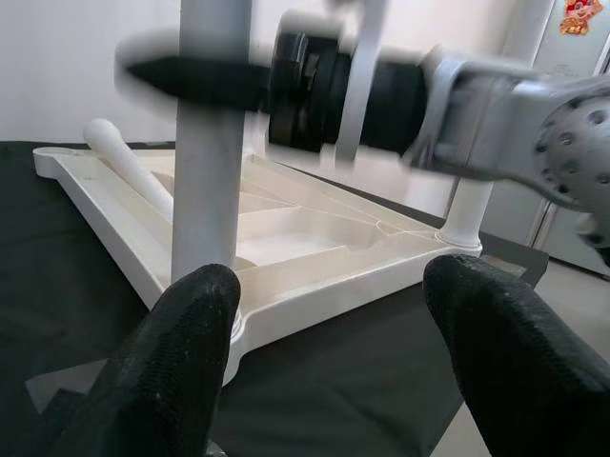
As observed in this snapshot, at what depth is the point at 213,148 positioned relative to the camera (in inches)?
8.36

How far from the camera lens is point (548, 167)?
7.15 inches

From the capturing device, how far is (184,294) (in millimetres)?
80

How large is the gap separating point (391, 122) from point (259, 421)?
18.3 cm

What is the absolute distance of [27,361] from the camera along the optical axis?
23.8 cm

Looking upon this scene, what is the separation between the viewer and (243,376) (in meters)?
0.259

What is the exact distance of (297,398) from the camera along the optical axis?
251 mm

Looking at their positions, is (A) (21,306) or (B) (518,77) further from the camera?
(A) (21,306)

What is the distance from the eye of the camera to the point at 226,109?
19.8 centimetres

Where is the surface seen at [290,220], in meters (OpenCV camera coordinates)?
(-0.023, -0.010, 0.491)

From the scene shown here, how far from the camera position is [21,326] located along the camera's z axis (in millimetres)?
266

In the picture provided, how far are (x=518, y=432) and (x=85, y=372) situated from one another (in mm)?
249

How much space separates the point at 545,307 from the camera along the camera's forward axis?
0.226 ft

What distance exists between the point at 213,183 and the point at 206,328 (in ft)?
0.520

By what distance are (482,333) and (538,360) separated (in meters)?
0.014

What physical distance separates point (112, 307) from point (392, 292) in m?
0.259

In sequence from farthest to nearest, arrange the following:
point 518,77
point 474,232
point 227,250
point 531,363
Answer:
point 474,232 > point 227,250 > point 518,77 > point 531,363

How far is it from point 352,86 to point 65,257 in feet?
1.035

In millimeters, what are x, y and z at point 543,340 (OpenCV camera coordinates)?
(38, 18, 63)

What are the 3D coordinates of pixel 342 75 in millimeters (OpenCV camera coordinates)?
(16, -71, 179)

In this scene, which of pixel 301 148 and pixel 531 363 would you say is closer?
pixel 531 363

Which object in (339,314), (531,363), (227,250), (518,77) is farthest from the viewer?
(339,314)

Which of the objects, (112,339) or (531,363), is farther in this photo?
(112,339)
